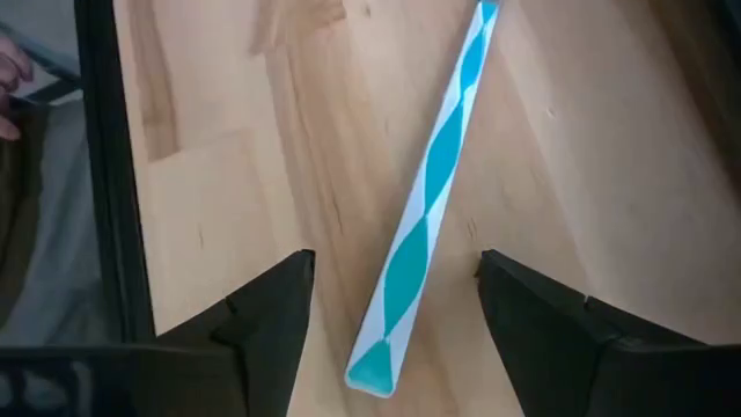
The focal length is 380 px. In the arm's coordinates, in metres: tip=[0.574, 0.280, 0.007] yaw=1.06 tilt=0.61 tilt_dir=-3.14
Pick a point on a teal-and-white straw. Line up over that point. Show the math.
Teal-and-white straw: at (431, 190)
Spot straight below the gripper: (404, 270)
Offset right in the picture ~ 0.007 m
Offset up in the picture ~ 0.024 m
Picture right, in the arm's axes = (cos(yaw), sin(yaw)) = (cos(1.06), sin(1.06)) = (0.489, 0.872)
Picture up, in the arm's axes = (-sin(yaw), cos(yaw)) = (-0.872, 0.489)
Move = offset right * picture right + offset up * picture up = 0.007 * (0.489, 0.872) + 0.024 * (-0.872, 0.489) = (-0.018, 0.018) m
New position = tip + move = (0.574, 0.280) + (-0.018, 0.018) = (0.556, 0.298) m
Length of the move = sqrt((-0.018)**2 + 0.018**2) = 0.025 m
Already lined up (within 0.02 m)? 0.025 >= 0.02, so no
